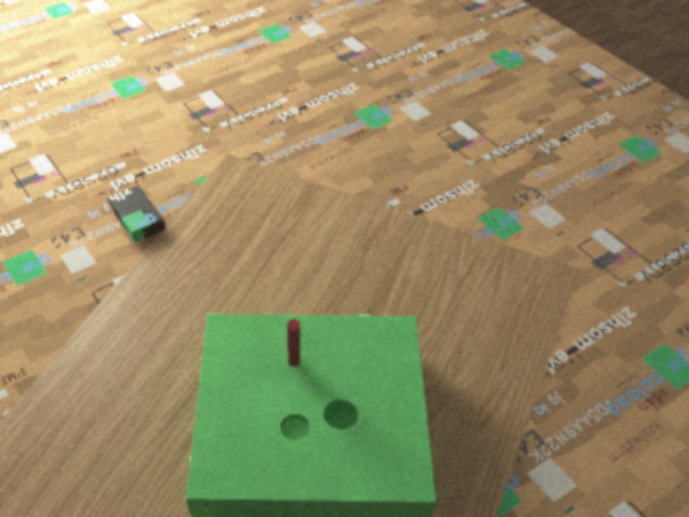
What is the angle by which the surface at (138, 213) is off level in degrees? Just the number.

0

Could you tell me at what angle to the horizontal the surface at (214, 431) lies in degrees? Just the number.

0

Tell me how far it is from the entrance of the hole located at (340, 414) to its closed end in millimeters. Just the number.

15

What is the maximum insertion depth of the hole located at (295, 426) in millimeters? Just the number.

6

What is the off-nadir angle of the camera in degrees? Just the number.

43

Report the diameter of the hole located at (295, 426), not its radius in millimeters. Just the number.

19

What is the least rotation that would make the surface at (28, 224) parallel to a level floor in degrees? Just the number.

0

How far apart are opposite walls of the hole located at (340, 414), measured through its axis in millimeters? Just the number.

22

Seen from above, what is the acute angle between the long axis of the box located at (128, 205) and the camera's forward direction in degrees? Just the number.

38

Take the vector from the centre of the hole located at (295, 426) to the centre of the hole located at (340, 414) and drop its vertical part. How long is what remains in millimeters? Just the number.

30

